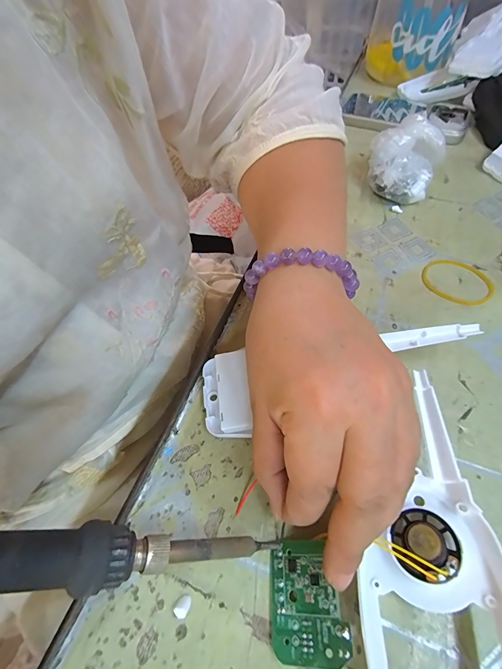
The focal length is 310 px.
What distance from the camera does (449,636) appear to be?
135 millimetres

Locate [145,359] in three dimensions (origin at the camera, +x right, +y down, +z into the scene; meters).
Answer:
(-0.088, 0.021, 0.261)

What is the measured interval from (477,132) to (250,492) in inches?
18.49

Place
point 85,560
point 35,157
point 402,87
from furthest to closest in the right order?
point 402,87 → point 35,157 → point 85,560

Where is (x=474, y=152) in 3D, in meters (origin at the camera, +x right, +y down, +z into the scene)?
(0.248, -0.203, 0.349)

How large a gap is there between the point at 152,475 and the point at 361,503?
111mm

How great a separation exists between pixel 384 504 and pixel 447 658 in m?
0.08

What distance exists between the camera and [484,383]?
19.8 centimetres

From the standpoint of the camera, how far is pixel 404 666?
130 mm

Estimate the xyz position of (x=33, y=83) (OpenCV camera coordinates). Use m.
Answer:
(-0.105, -0.121, 0.151)

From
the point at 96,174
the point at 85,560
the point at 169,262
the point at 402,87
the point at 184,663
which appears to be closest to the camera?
the point at 85,560

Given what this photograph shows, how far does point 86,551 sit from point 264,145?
0.796 feet

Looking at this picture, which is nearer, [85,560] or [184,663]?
[85,560]

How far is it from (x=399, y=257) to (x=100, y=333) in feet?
0.81

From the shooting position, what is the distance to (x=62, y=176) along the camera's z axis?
174 millimetres

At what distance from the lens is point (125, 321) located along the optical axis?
258mm

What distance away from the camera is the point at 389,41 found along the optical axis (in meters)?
0.43

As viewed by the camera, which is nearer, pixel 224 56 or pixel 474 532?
pixel 474 532

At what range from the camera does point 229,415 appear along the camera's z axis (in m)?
0.17

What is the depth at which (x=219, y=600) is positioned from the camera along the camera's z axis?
14.2cm

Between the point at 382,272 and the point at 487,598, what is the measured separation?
0.20 meters

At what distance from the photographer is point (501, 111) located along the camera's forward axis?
0.34 meters

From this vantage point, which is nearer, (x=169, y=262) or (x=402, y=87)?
(x=169, y=262)
